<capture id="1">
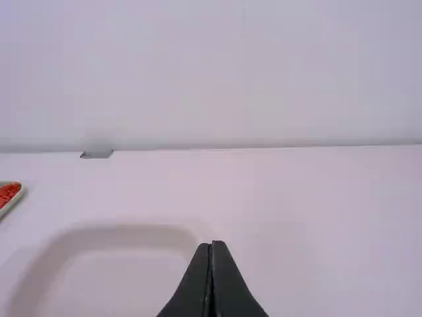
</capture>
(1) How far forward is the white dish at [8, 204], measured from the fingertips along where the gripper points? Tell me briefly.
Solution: About 26.4 cm along the axis.
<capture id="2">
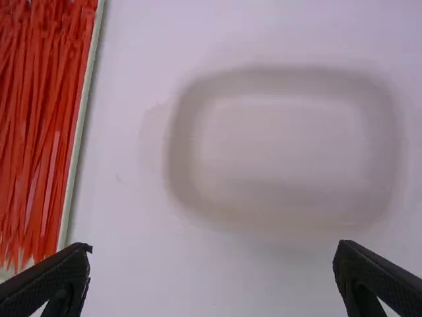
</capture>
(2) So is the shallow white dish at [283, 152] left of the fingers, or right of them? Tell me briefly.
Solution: Right, as far as I can tell.
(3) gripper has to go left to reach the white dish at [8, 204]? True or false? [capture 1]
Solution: true
